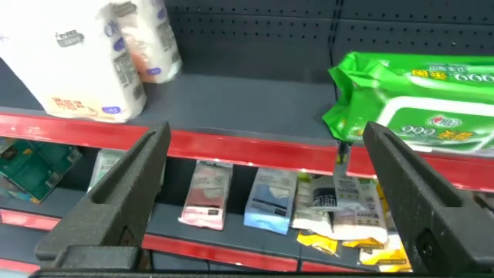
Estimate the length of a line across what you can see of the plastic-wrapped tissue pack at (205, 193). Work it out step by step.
True span: about 11.3 cm
Opposite edges: (189, 190), (227, 197)
Apparent span = sqrt((227 - 189)^2 + (197 - 190)^2) = 39 px
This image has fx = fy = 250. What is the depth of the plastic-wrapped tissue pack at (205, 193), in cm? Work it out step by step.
Depth = focal length * true span / apparent span = 250 * 11.3 / 39 = 72.4 cm
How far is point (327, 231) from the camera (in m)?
0.62
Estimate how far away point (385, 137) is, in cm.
11.4
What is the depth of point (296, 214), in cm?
64.2
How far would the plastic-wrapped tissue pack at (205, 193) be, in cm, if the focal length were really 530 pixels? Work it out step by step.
Depth = focal length * true span / apparent span = 530 * 11.3 / 39 = 153.6 cm
